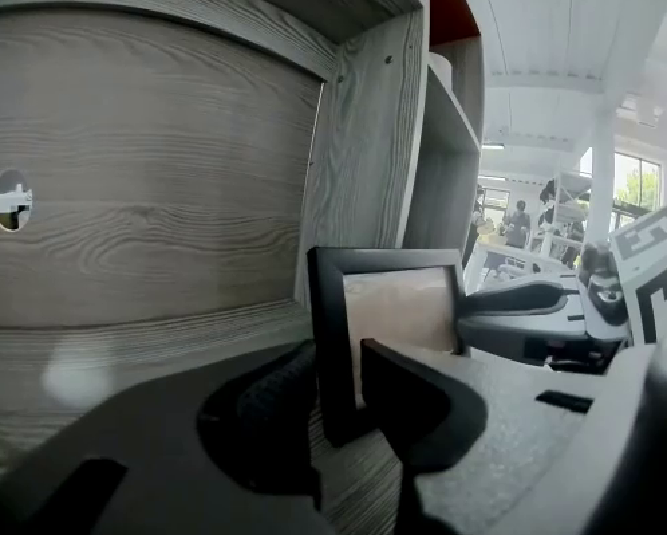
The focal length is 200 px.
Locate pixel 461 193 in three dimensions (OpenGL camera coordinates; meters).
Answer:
(0.230, 0.128, -0.309)

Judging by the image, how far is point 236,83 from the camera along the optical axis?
5.31 inches

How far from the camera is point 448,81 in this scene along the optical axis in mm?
192

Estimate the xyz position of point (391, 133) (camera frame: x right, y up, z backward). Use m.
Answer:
(0.047, 0.107, -0.137)

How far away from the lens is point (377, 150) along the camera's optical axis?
0.491 ft

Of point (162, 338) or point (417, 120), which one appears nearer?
point (417, 120)

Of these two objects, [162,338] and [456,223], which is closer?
[162,338]

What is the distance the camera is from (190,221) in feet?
0.530

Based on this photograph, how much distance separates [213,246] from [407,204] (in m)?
0.182

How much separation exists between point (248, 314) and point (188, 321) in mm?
62

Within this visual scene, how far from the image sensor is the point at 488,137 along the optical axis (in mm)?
2852

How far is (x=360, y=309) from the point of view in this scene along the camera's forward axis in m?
0.115

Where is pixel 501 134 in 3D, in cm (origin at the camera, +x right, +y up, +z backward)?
(327.2, 248.2, -269.1)

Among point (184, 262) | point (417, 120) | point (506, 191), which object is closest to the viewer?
point (417, 120)

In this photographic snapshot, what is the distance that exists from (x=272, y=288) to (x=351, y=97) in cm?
23.3

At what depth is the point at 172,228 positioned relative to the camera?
15.2cm

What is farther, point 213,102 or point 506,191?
point 506,191

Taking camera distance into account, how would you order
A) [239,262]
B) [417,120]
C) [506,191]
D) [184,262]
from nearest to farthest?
[417,120], [184,262], [239,262], [506,191]

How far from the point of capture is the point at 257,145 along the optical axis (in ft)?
0.575

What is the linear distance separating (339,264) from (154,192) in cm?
16.8

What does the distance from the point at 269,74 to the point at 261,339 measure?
0.868ft

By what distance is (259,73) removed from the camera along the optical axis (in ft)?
0.463

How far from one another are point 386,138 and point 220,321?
9.05 inches
